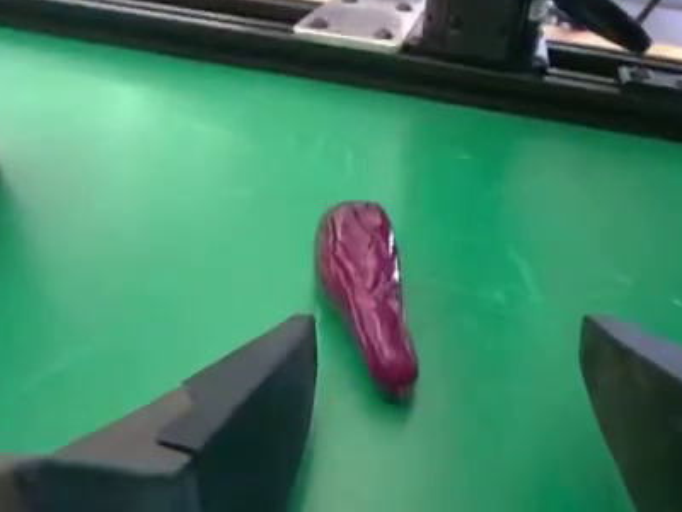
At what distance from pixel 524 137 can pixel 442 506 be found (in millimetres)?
165

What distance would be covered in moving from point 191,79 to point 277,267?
5.40 inches

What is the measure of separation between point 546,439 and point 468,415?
16 millimetres

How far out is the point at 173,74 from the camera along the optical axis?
254 mm

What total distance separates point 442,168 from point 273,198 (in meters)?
0.062

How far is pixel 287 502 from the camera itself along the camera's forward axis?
3.55 inches

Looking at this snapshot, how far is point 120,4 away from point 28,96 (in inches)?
3.47

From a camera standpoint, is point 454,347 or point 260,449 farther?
point 454,347

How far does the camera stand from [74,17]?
28.6 centimetres

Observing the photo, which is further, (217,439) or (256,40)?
(256,40)

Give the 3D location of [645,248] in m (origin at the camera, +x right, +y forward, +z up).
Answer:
(0.094, 0.162, 0.002)

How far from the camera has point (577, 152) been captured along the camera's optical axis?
212 mm

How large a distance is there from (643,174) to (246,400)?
187 millimetres

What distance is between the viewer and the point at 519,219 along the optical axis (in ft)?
0.566

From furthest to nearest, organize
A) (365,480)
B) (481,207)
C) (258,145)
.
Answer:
1. (258,145)
2. (481,207)
3. (365,480)

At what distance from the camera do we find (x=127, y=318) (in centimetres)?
13.5

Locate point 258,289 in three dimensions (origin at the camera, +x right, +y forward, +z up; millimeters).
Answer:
(-21, 143, -8)

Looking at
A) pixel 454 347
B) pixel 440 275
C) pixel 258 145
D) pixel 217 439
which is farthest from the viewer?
pixel 258 145

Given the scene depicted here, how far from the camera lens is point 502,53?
9.26 inches

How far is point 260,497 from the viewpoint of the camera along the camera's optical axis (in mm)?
78

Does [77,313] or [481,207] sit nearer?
[77,313]

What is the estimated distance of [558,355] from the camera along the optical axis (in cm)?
12.7

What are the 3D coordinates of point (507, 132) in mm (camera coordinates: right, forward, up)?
(69, 223, 51)
